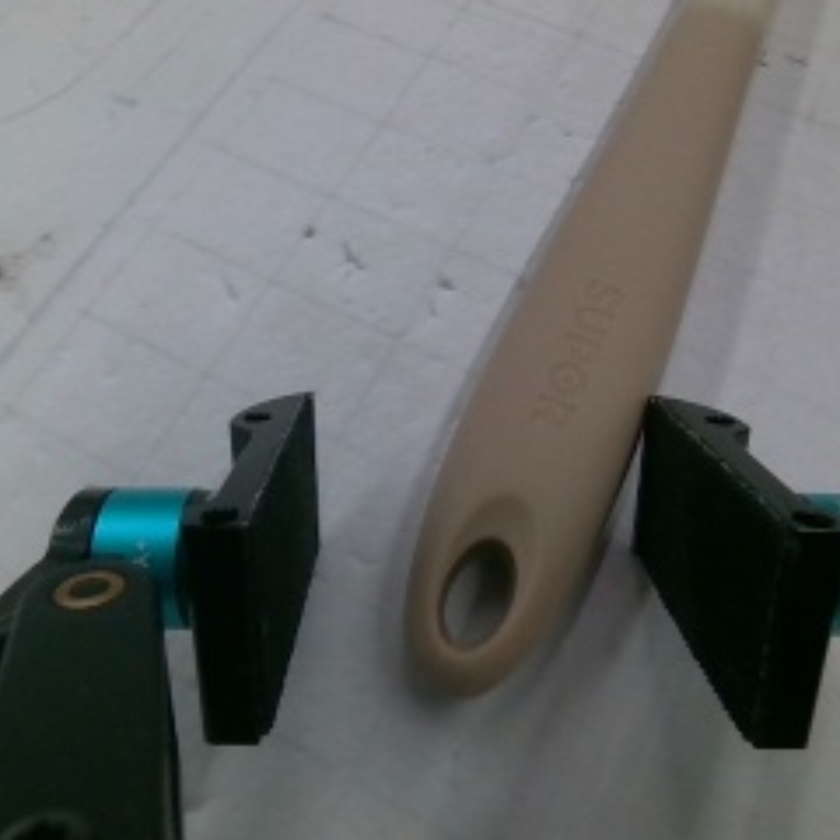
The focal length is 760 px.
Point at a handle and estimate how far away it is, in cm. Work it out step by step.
Location: (547, 428)
Edge pixels: (511, 311), (663, 365)
Size in pixels = √((663 - 511)² + (365 - 311)²) = 161 px
Physical size ≈ 2.0 cm
Distance = focal length × physical size / size in pixels = 760 × 2.0 / 161 = 9.4 cm
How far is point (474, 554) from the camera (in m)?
0.088
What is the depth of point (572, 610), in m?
0.107
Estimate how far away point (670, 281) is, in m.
0.100
